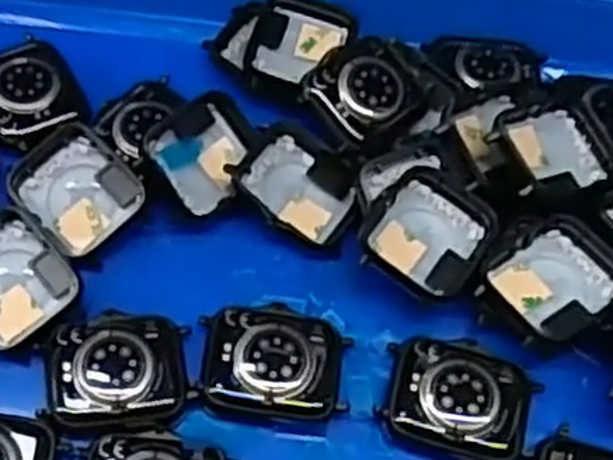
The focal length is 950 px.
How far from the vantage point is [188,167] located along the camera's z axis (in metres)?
0.33

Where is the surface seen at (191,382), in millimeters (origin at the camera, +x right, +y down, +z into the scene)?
(-36, 47, 292)

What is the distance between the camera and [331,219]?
1.097 ft

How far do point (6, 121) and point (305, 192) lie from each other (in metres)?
0.11

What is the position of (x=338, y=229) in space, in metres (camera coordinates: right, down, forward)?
(0.010, 0.000, 0.332)

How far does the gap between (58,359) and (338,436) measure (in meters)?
0.09

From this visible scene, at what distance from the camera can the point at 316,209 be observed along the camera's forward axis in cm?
33.5

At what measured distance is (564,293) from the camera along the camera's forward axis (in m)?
0.32

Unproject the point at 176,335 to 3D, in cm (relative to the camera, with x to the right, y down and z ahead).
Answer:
(-4.2, 3.3, 29.7)

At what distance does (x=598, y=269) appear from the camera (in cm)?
32.5

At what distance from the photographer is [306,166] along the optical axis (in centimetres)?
34.0

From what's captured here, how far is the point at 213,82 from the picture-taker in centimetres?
35.6

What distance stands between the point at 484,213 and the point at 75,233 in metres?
0.14

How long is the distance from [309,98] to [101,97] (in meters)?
0.08

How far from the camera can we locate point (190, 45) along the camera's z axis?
37.0 centimetres

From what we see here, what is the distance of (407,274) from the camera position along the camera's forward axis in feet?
1.03

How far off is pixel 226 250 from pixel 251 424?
0.06 meters

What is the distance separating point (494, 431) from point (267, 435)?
6.9cm
